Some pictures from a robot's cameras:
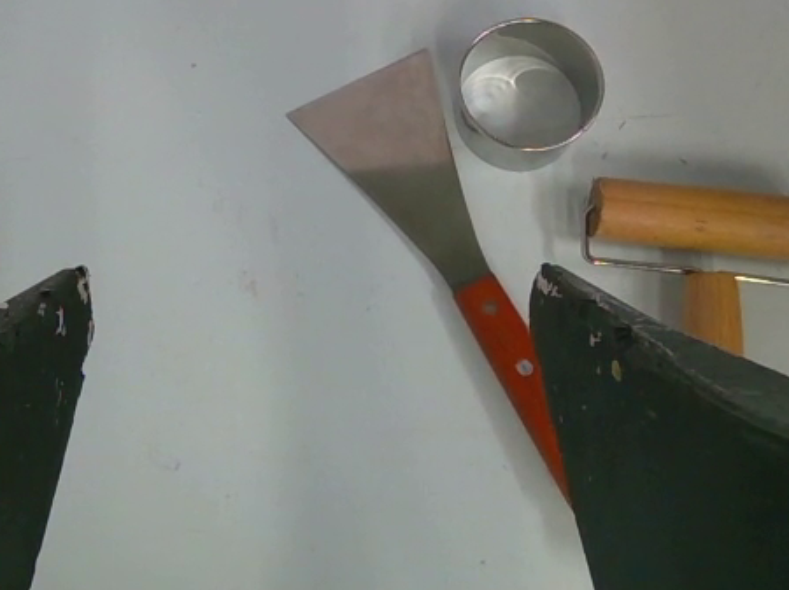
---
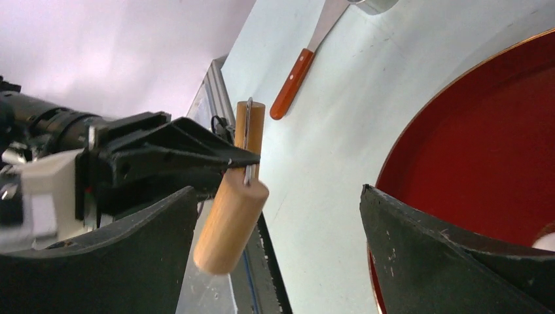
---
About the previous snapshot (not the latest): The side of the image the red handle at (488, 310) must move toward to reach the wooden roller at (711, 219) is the right.
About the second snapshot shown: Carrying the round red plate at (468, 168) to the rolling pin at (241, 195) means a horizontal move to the left in the frame.
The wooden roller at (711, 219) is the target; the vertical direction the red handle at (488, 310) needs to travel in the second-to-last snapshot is up.
